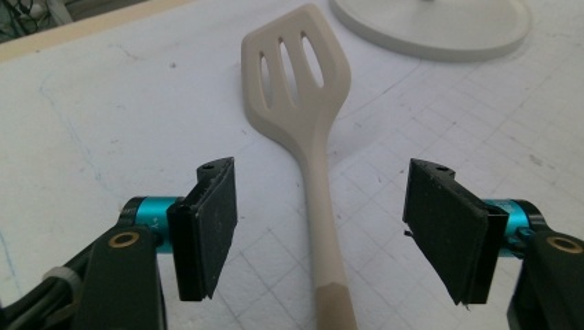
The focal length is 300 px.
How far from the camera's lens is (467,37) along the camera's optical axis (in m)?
0.28

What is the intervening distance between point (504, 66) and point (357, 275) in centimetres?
24.5

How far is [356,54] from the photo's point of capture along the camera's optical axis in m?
0.27

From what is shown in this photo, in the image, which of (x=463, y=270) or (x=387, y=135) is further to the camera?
(x=387, y=135)

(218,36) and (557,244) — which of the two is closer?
(557,244)

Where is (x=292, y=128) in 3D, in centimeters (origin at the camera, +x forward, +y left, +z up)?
(19.7, 0.0, 2.4)

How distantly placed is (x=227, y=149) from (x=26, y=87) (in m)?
0.18

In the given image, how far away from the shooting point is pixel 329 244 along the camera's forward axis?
0.16 meters

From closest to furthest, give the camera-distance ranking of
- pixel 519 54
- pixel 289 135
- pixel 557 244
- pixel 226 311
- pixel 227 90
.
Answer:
pixel 557 244, pixel 226 311, pixel 289 135, pixel 227 90, pixel 519 54

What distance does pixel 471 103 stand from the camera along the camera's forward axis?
23.7cm

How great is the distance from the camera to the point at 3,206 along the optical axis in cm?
17.2

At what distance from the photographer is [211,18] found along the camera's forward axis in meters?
0.30

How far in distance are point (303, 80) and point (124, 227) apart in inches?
6.18

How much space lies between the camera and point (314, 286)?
15.0cm

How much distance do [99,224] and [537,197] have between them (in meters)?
0.26

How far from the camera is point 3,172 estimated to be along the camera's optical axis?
0.19 metres

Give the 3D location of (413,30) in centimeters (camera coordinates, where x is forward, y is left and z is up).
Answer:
(27.8, -11.4, 12.6)

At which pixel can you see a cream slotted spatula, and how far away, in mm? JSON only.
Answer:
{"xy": [302, 103], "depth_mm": 198}
